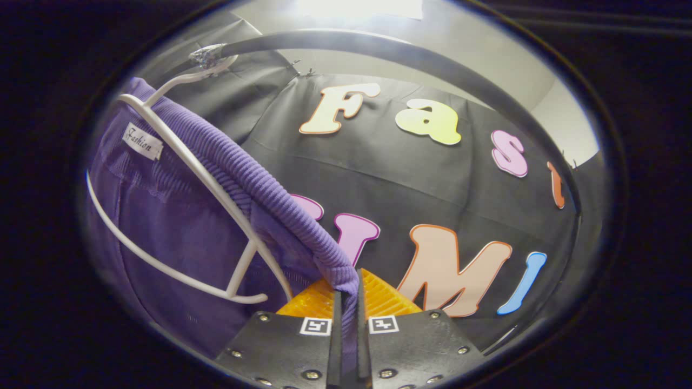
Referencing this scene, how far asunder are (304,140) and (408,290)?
1.936 feet

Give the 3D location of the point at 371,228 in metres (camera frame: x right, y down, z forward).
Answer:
(0.059, 0.080, 0.403)

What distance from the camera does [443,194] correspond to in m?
0.40

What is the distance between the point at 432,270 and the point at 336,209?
29.8 cm

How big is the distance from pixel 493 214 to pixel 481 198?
67mm

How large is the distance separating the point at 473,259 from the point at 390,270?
0.23 m

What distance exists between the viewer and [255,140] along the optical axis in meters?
0.56

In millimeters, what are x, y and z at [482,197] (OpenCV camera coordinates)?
(388, -4, 384)

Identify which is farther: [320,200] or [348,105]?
[348,105]

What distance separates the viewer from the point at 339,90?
626 mm

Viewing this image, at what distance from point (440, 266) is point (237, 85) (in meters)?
0.98

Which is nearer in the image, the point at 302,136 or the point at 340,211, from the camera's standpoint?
the point at 340,211

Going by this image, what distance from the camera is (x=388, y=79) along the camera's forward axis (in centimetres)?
64.9

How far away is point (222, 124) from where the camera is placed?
44.6cm

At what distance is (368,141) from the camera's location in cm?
49.3

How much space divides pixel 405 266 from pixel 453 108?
69.7 centimetres

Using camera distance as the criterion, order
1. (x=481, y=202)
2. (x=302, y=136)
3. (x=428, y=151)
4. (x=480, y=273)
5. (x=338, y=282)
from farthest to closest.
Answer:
(x=302, y=136) > (x=428, y=151) > (x=481, y=202) > (x=480, y=273) > (x=338, y=282)

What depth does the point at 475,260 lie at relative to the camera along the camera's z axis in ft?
1.09

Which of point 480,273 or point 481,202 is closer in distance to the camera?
point 480,273

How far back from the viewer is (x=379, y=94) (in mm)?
591

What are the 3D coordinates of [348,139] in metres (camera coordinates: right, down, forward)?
(0.004, -0.207, 0.505)

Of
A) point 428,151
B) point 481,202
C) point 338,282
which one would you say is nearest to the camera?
point 338,282

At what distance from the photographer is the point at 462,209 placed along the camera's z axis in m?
0.38
